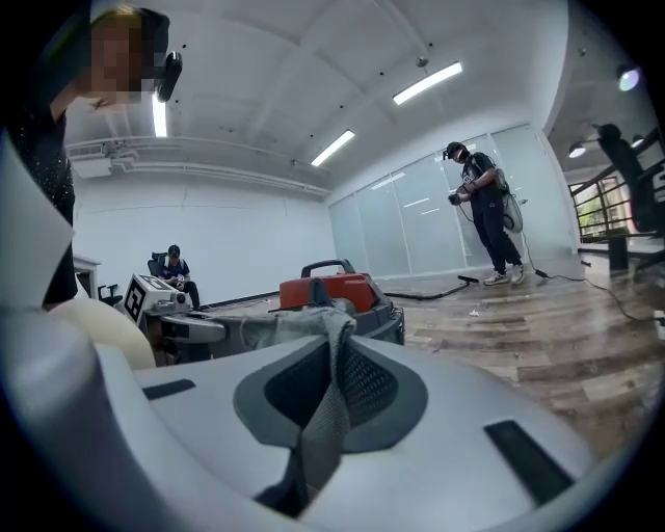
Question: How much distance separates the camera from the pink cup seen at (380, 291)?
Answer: There isn't a pink cup in this view.

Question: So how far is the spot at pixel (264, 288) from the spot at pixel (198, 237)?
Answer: Approximately 1.93 m.

